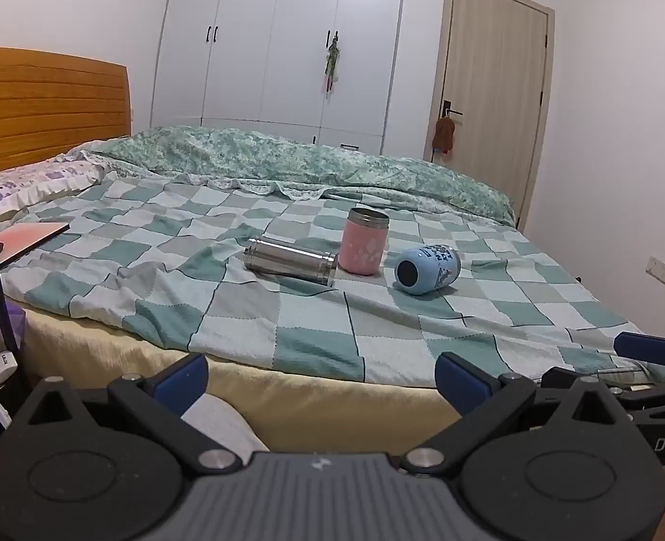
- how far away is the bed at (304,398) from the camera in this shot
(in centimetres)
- approximately 36.0 cm
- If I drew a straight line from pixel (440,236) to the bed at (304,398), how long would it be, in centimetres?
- approximately 73.5 cm
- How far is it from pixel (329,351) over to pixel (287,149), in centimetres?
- approximately 114.0 cm
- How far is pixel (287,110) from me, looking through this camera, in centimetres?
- approximately 225.0 cm
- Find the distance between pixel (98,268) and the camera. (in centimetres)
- approximately 50.3 cm
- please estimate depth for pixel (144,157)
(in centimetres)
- approximately 123.6 cm
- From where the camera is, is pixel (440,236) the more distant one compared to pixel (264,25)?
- no
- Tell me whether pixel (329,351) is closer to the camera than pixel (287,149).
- yes
